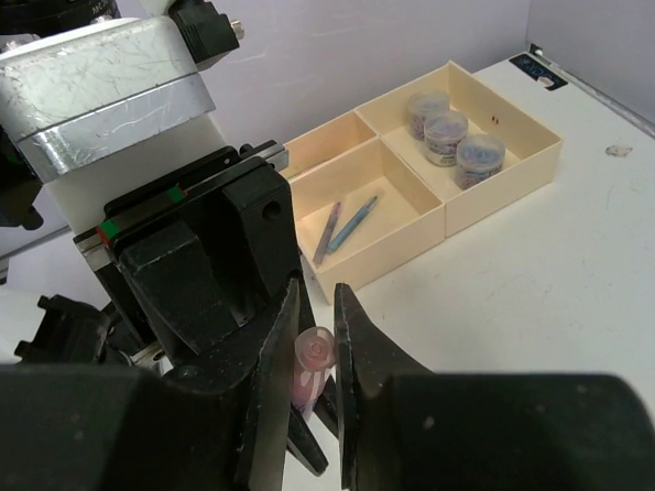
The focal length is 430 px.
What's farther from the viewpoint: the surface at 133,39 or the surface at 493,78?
That's the surface at 493,78.
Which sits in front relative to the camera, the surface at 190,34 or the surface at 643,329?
The surface at 190,34 is closer to the camera.
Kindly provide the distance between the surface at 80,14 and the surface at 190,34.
About 7.9 centimeters apart.
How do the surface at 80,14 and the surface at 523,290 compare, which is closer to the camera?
The nearer one is the surface at 80,14.
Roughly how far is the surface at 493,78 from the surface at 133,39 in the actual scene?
Somewhere around 70.7 centimeters.
